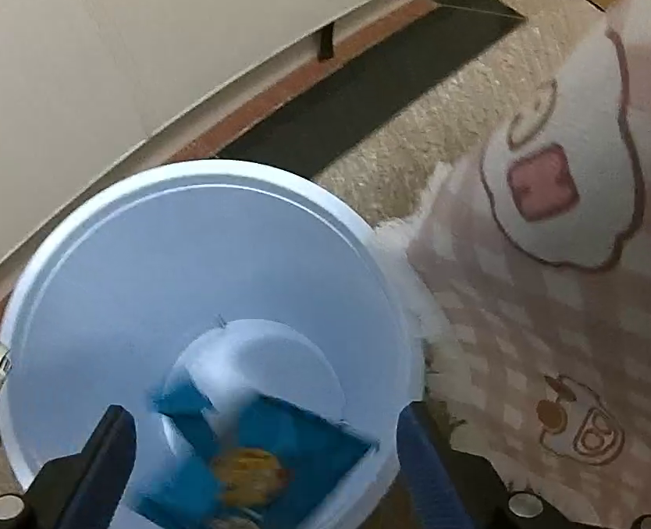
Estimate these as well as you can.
<question>Range to the surface at (567, 337)?
A) 26.4 cm
B) 13.3 cm</question>
<answer>B</answer>
<question>Need the closer of the surface at (307, 72) and the surface at (570, 402) to the camera.
A) the surface at (307, 72)
B) the surface at (570, 402)</question>
<answer>B</answer>
<question>Can you tell how much farther the camera is from the surface at (25, 114) than from the surface at (503, 215)?
A) 23.9 cm
B) 50.8 cm</question>
<answer>A</answer>
